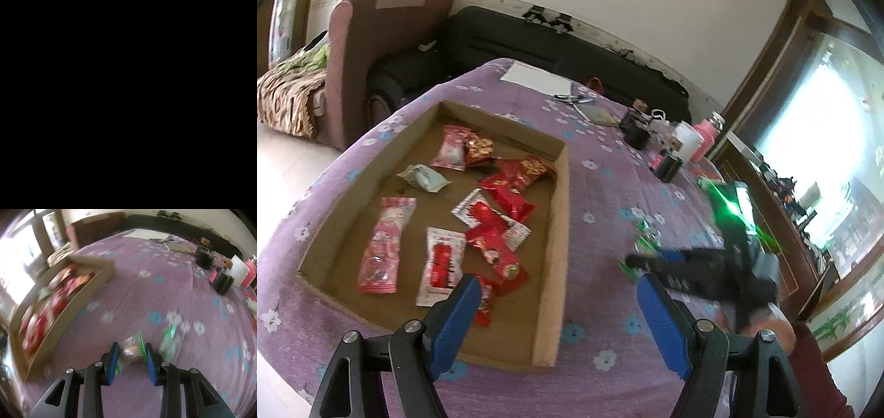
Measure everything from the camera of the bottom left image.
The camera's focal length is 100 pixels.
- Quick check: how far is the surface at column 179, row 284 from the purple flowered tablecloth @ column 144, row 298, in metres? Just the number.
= 0.09
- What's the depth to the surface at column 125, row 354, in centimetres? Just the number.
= 11
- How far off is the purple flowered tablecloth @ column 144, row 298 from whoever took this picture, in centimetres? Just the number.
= 16
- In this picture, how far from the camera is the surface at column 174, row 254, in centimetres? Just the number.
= 25
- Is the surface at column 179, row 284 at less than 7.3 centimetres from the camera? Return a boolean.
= false
